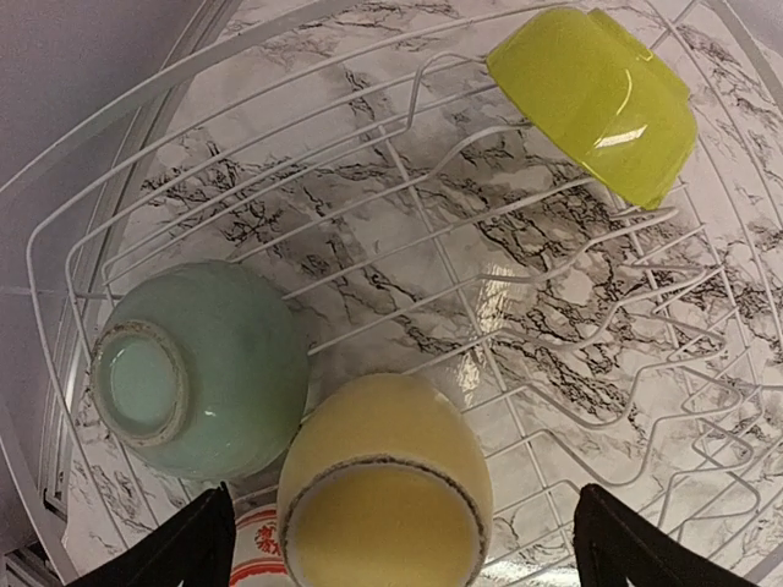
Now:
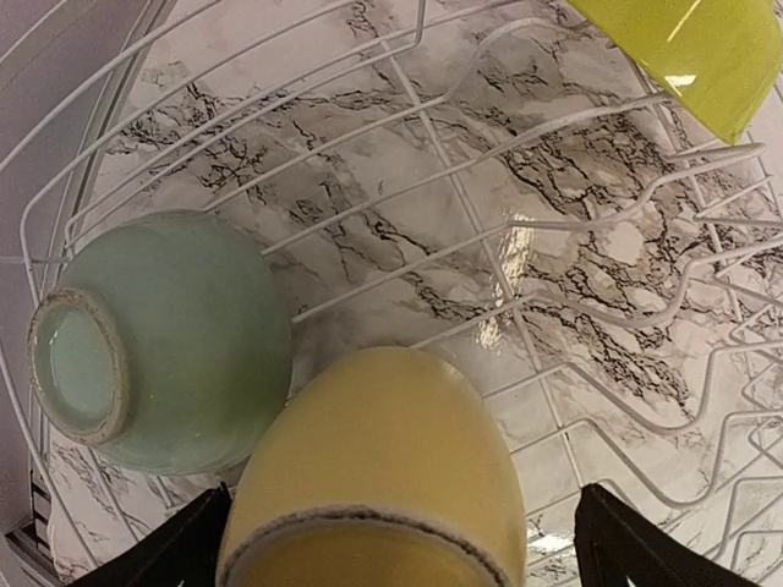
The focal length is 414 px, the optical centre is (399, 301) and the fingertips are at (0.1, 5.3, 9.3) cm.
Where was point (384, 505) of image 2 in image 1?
[397, 454]
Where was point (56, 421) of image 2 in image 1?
[115, 428]
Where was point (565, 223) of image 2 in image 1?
[526, 275]
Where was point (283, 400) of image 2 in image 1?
[299, 418]
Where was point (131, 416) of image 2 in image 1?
[186, 424]
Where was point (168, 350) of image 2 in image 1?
[218, 372]
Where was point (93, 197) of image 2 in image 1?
[125, 242]
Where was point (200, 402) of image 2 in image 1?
[239, 415]
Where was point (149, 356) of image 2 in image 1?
[205, 376]
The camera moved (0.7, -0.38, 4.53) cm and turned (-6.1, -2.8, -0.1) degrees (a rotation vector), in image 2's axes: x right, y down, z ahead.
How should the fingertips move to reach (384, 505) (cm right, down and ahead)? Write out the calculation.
Same point in image 1: (397, 454)
Lens distortion: large, but it mostly cancels out here
Without the rotation = (397, 454) rotated by (6.1, 2.8, 0.1) degrees = (417, 406)
Disparity in y = 406 − 505 = -99 px
Pixels from centre = 406 − 301 = 105 px
Depth = (focal length × move down − pixels from centre × move ahead) ÷ disparity = (414 × (-0.38) − 105 × 4.53) ÷ (-99) = (-157.32 − 475.65) ÷ (-99) = -632.97 ÷ (-99) = 6.4 cm
Right of the camera ≈ -0.3 cm
Down from the camera ≈ 3.4 cm
Offset = (right, down, depth) − fingertips = (-0.3, 3.4, 6.4) − (0.1, 5.3, 9.3) = (-0.4, -1.9, -2.9) cm
Between the fingers? no
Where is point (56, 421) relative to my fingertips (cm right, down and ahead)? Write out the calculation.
Same point in image 1: (115, 428)
Lens distortion: too large to triangulate
Estimated depth ≈ 10.5 cm
Right of the camera ≈ -11.9 cm
Down from the camera ≈ 4.1 cm
Offset = (right, down, depth) − fingertips = (-11.9, 4.1, 10.5) − (0.1, 5.3, 9.3) = (-12.0, -1.2, 1.2) cm
Between the fingers? no
